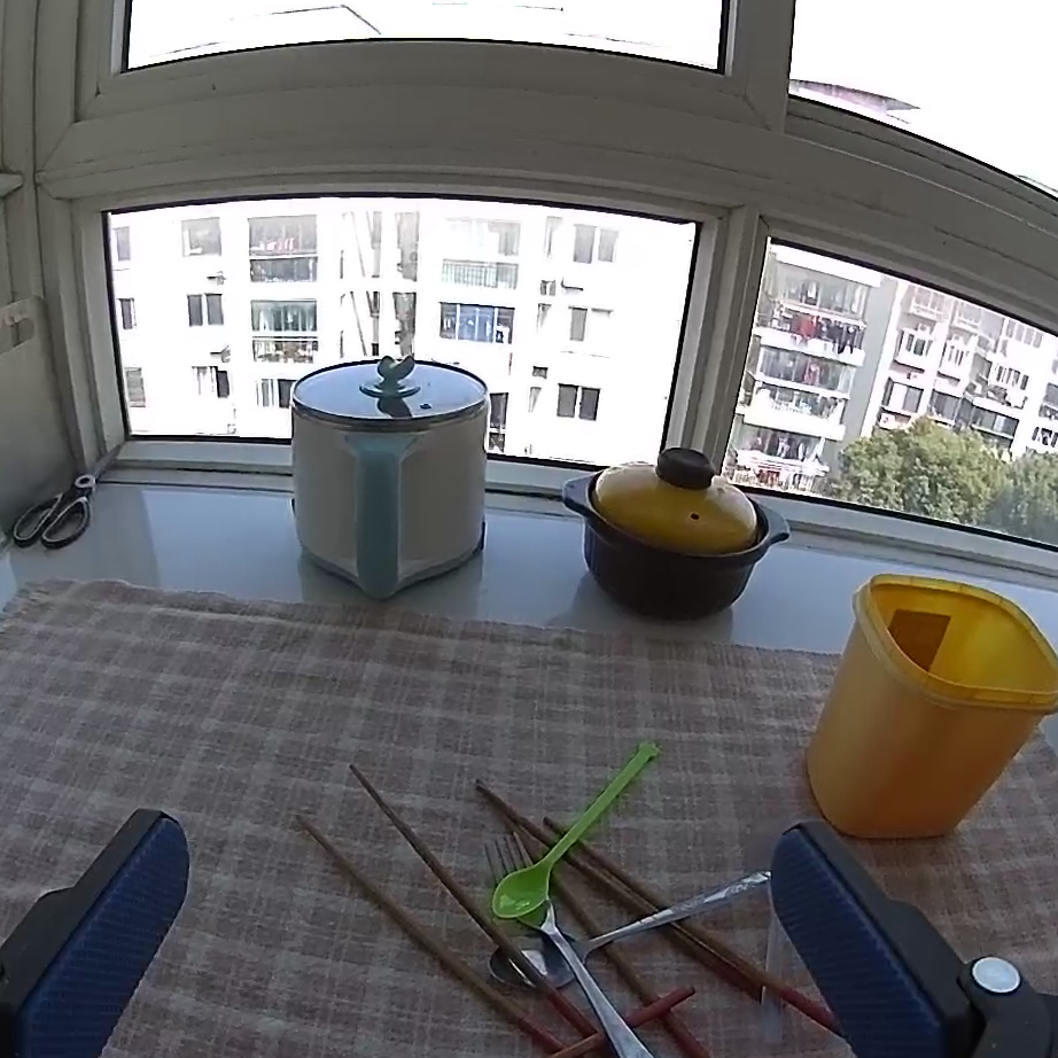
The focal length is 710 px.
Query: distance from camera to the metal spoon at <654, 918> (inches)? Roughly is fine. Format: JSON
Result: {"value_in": 14}
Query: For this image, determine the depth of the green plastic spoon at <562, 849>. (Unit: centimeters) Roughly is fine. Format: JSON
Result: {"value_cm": 38}
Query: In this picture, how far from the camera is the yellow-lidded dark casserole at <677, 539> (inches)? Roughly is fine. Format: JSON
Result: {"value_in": 21}
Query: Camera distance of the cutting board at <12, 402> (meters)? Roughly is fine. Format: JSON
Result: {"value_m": 0.60}
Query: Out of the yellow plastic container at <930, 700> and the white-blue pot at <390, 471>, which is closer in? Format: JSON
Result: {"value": "yellow plastic container"}
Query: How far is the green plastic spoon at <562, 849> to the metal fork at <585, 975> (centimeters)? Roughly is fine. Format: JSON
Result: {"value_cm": 8}
